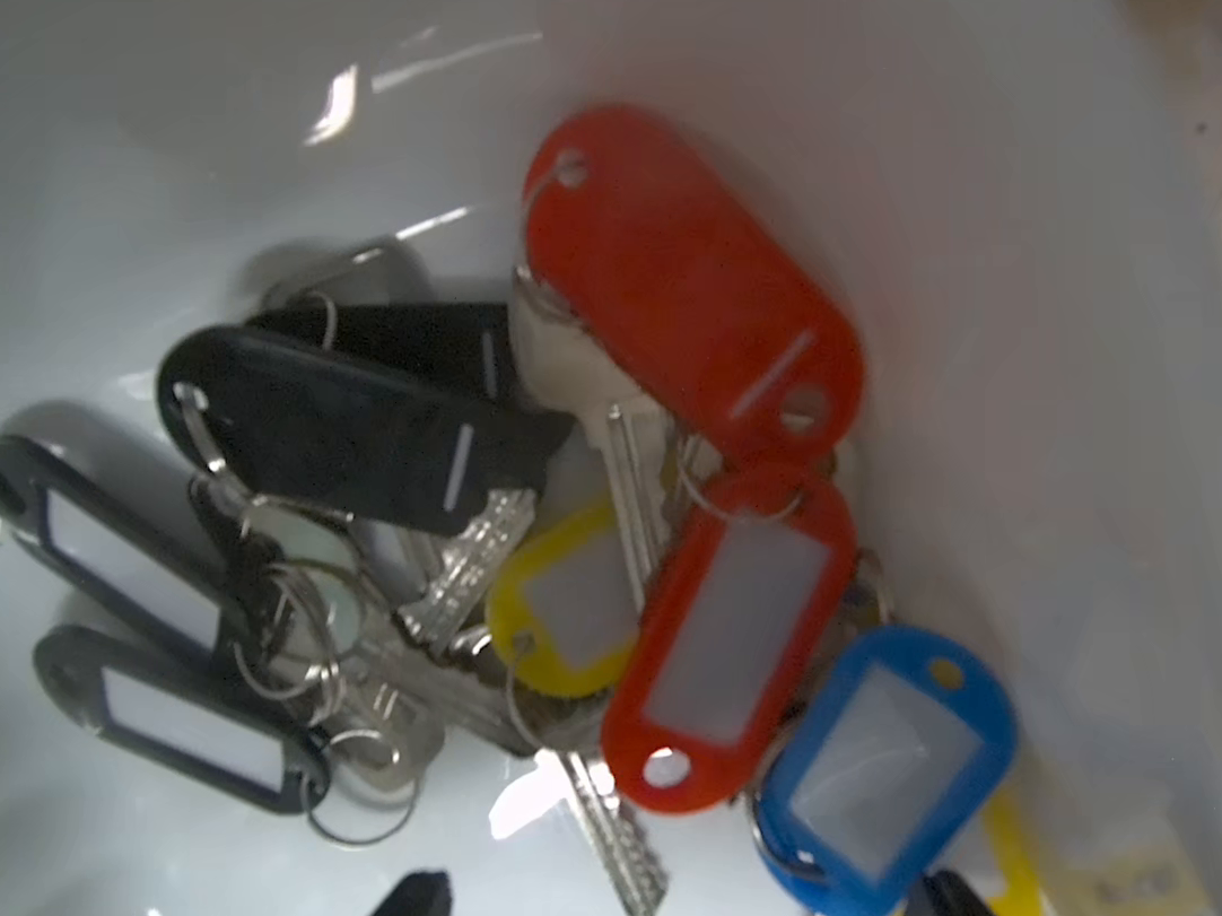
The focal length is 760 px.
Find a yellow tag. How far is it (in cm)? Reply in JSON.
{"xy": [559, 600], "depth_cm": 10.0}
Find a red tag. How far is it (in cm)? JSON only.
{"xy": [703, 308], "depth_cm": 8.8}
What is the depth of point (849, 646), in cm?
9.8
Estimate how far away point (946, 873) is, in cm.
9.2
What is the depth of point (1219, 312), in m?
0.10
